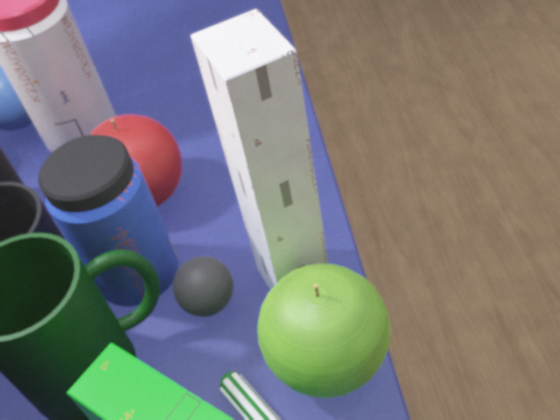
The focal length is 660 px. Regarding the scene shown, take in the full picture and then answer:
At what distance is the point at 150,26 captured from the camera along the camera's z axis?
74.2 cm

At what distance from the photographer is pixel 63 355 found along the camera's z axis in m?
0.379

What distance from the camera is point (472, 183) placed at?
5.287 ft

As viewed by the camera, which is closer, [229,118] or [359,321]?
[229,118]

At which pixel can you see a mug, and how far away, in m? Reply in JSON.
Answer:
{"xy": [70, 327], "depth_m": 0.373}

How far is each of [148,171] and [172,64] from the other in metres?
0.222

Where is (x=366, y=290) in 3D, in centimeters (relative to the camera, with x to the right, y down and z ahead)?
(5.1, 4.8, 39.1)

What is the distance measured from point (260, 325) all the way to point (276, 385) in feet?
0.183

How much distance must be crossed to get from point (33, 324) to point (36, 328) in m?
0.103

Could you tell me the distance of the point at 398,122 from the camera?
5.886 ft

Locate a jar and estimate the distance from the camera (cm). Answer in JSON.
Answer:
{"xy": [108, 213], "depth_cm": 41.1}

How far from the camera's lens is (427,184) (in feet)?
5.349

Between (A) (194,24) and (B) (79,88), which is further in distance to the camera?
(A) (194,24)

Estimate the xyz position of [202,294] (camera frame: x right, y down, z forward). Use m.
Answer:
(-0.052, 0.057, 0.444)

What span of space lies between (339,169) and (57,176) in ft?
4.369

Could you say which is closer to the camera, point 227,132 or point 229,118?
point 229,118

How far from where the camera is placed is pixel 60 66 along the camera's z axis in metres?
0.539

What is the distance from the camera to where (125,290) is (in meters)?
0.465

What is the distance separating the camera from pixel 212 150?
0.590 meters
